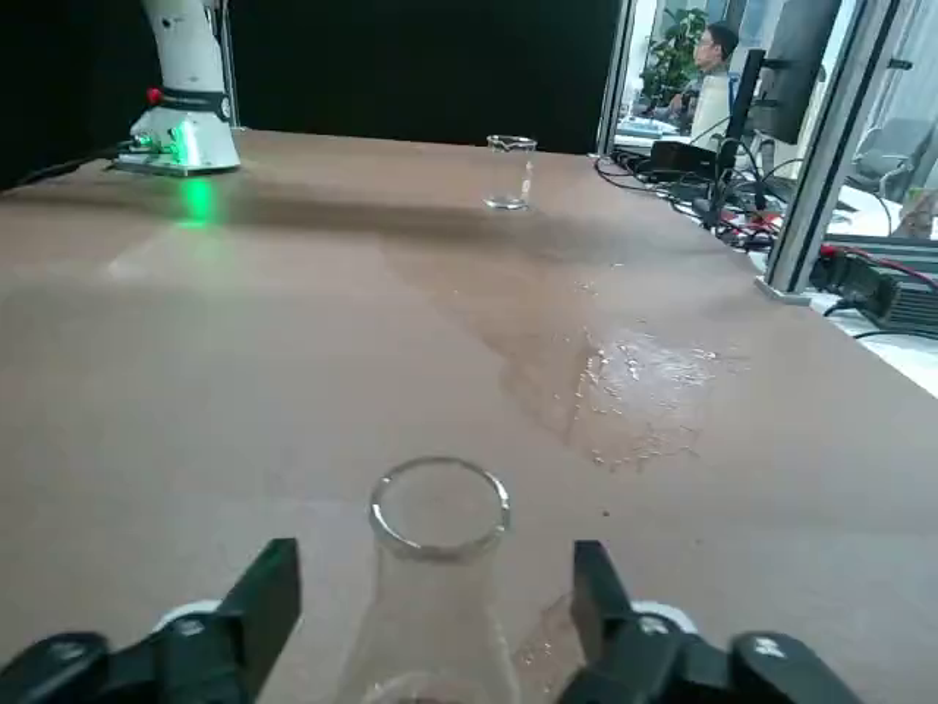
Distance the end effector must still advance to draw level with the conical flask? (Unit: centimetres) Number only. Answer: 9.6
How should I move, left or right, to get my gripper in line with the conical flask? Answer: left
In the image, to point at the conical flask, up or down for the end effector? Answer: down
